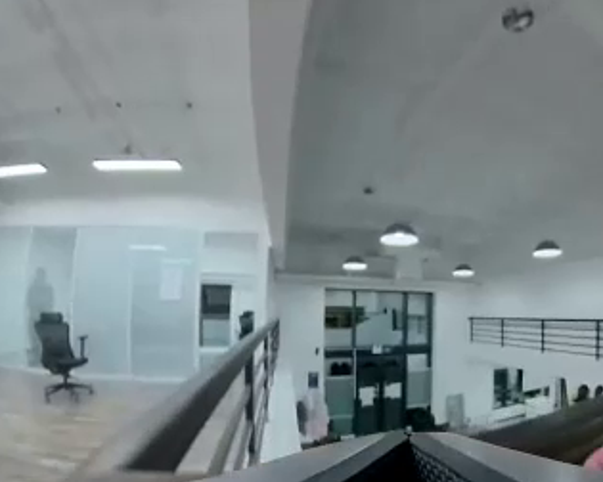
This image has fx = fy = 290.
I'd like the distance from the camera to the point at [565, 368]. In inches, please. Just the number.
164
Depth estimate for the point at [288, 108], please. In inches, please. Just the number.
60
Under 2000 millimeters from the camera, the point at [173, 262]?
No.
